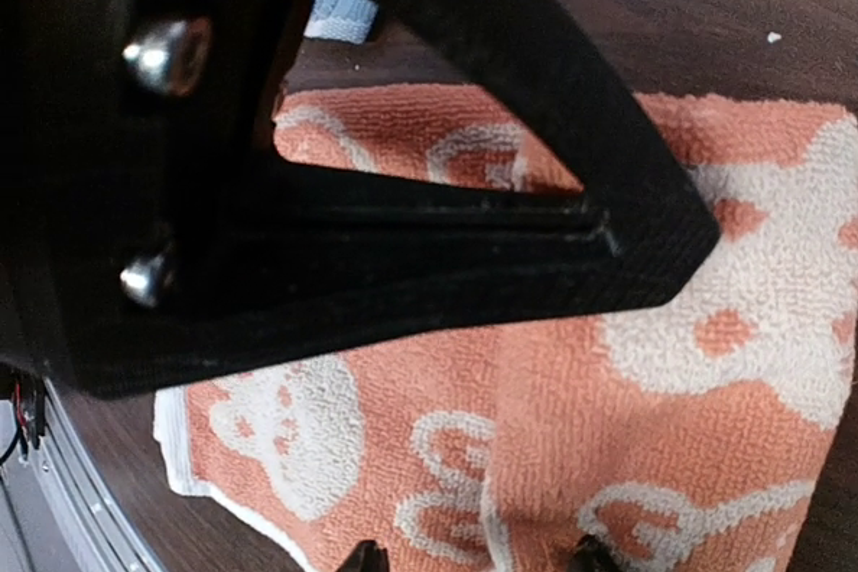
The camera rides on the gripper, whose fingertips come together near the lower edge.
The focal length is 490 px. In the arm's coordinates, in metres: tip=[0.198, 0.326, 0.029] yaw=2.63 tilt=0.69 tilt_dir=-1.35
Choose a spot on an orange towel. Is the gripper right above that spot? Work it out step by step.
Orange towel: pixel (666, 432)
Going straight down, the gripper lands at: (482, 558)
Gap right in the image: about 0.038 m
Gap up in the image: about 0.030 m
Image right, in the arm's axes = (cos(yaw), sin(yaw)) = (cos(2.63), sin(2.63)) = (-0.872, 0.490)
Image up, in the arm's axes = (-sin(yaw), cos(yaw)) = (-0.490, -0.872)
Move = gap right * image right + gap up * image up = 0.038 * (-0.872, 0.490) + 0.030 * (-0.490, -0.872) = (-0.048, -0.008) m
Goal = tip + move = (0.198, 0.326) + (-0.048, -0.008) = (0.150, 0.318) m
Length of the move = sqrt((-0.048)^2 + (-0.008)^2) = 0.049 m
Lined up (within 0.02 m)? 0.049 >= 0.02, so no
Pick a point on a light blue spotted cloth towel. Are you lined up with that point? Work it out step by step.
Light blue spotted cloth towel: pixel (344, 13)
Going straight down, the gripper lands at: (482, 558)
Gap right in the image: about -0.045 m
Gap up in the image: about 0.146 m
Image right, in the arm's axes = (cos(yaw), sin(yaw)) = (cos(2.63), sin(2.63)) = (-0.872, 0.490)
Image up, in the arm's axes = (-sin(yaw), cos(yaw)) = (-0.490, -0.872)
Move = gap right * image right + gap up * image up = -0.045 * (-0.872, 0.490) + 0.146 * (-0.490, -0.872) = (-0.032, -0.149) m
Goal = tip + move = (0.198, 0.326) + (-0.032, -0.149) = (0.166, 0.177) m
Length of the move = sqrt((-0.032)^2 + (-0.149)^2) = 0.152 m
Lined up (within 0.02 m)? 0.152 >= 0.02, so no
